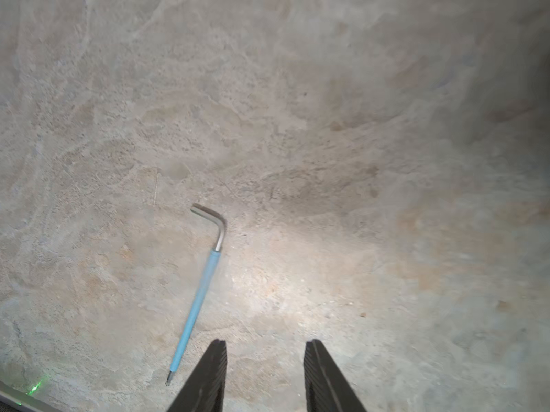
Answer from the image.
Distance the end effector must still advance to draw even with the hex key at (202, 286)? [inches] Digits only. 2.8
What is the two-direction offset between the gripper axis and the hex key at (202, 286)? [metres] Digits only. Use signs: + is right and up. (-0.050, -0.036)
